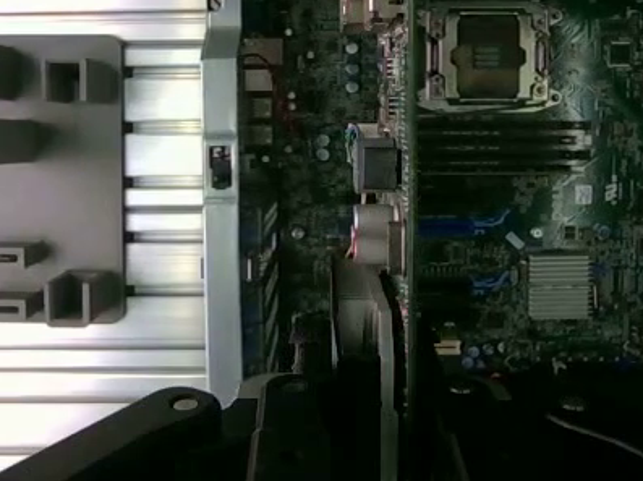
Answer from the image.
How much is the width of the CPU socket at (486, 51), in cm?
8.2
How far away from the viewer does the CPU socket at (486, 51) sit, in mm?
432
